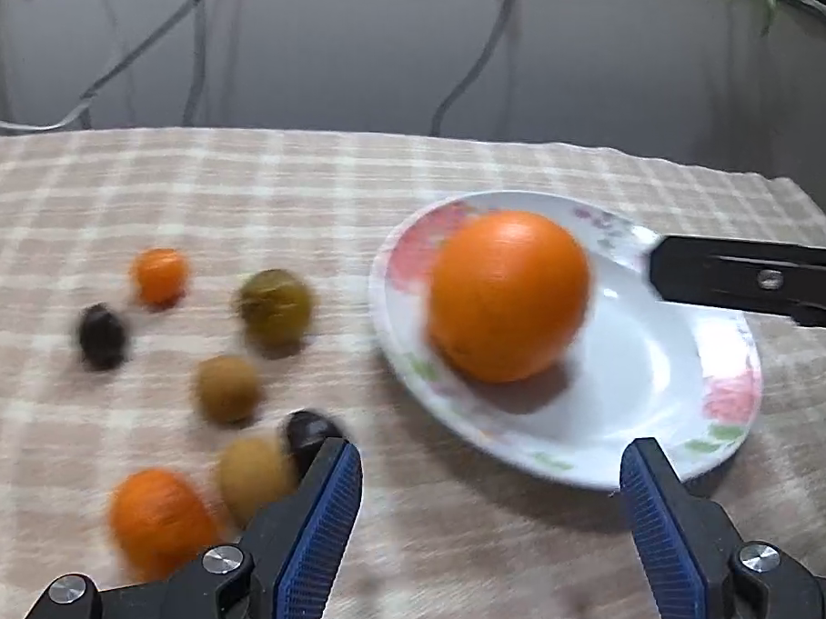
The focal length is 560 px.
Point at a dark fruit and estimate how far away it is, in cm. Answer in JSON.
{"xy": [100, 331], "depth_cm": 18.7}
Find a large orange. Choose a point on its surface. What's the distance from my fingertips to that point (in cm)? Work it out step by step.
Where the fingertips would meet: pixel (490, 451), depth: about 13.1 cm
Large orange: pixel (509, 282), depth: about 20.0 cm
Ahead = object depth - fingertip depth = 20.0 - 13.1 = 6.9 cm
Right of the fingertips: about 0.7 cm
Down from the fingertips: about -4.3 cm
Straight-line distance = sqrt(ahead^2 + right^2 + down^2) = sqrt(6.9^2 + 0.7^2 + (-4.3)^2) = 8.2 cm
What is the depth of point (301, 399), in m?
0.213
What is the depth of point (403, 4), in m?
0.456
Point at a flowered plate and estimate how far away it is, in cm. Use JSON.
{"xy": [646, 368], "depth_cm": 26.1}
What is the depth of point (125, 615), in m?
0.062
